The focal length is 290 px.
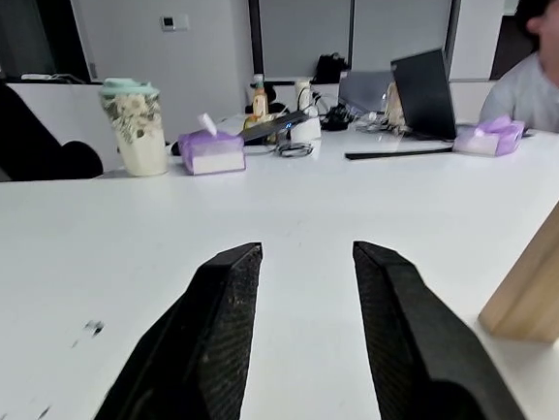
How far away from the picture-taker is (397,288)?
0.06 metres

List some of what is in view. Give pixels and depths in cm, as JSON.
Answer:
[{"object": "purple tissue box", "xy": [211, 151], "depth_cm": 53.9}, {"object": "patterned cup", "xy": [134, 125], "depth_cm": 48.7}]

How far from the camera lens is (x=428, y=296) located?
6.2cm

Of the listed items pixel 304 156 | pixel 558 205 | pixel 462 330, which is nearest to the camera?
pixel 462 330

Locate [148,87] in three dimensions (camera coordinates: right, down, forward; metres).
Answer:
(-0.207, -0.193, 0.498)

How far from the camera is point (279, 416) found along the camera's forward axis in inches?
5.08

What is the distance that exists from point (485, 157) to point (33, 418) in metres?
0.76

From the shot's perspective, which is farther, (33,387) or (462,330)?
(33,387)

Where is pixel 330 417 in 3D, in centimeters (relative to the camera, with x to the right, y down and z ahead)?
(2.4, 9.5, 12.8)

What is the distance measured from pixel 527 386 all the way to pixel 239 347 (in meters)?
0.16

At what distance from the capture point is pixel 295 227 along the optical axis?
0.34m

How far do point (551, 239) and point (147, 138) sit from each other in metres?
0.52

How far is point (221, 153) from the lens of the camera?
54.4cm

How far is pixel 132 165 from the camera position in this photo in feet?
1.73

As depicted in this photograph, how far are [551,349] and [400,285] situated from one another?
0.563ft

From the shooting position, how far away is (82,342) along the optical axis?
18.1 cm

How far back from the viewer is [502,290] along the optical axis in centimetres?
16.0

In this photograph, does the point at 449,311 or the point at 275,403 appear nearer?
the point at 449,311
